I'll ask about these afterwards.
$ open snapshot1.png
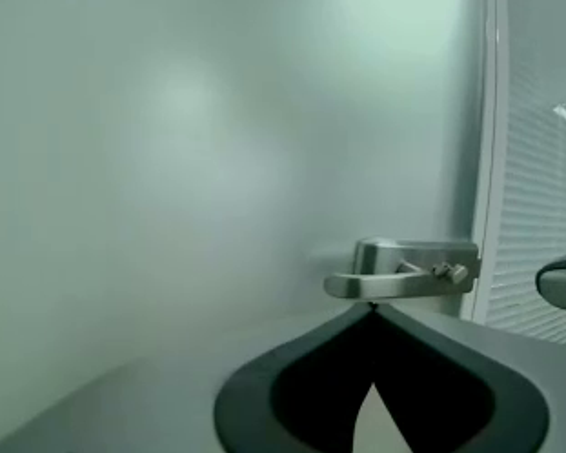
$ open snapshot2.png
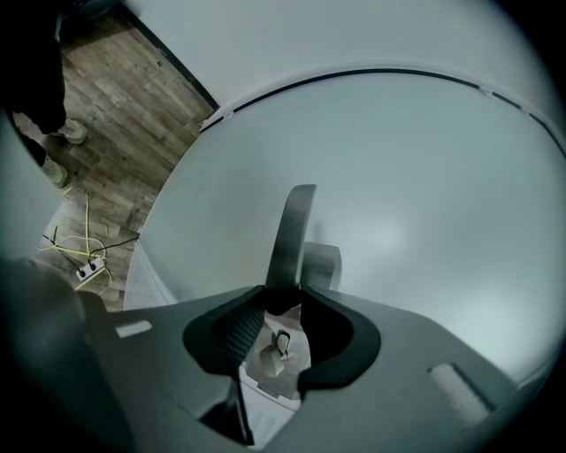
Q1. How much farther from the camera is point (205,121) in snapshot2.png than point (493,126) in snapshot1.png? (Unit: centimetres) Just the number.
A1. 43.5

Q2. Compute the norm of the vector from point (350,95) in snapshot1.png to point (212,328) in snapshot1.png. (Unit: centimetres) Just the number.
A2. 32.1

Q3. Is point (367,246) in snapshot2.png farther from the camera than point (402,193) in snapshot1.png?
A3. No

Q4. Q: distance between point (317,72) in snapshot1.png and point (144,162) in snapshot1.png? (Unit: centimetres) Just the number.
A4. 22.0

